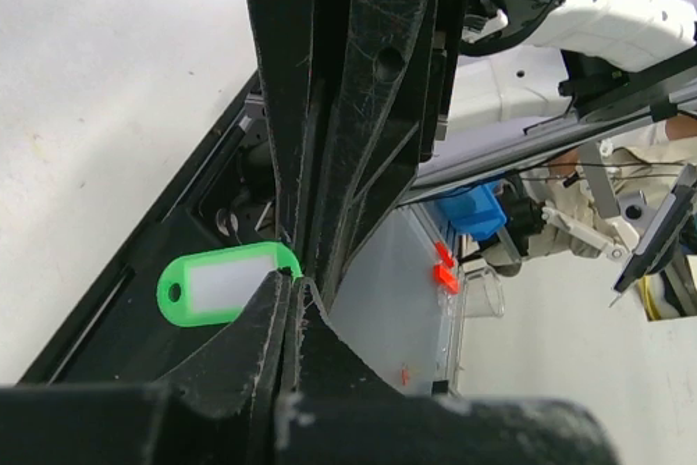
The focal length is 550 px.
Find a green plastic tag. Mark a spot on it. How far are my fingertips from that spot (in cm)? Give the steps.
Where the fingertips would meet: at (291, 285), depth ≈ 14.9 cm
Green plastic tag: at (206, 288), depth ≈ 16.4 cm
Ahead = object depth − fingertip depth = 16.4 − 14.9 = 1.5 cm
Right of the fingertips ≈ -2.6 cm
Down from the fingertips ≈ 0.3 cm
Distance = √(ahead² + right² + down²) = √(1.5² + (-2.6)² + 0.3²) = 3.0 cm
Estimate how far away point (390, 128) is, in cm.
18.8
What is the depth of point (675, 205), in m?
0.626
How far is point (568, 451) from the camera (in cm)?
3.1
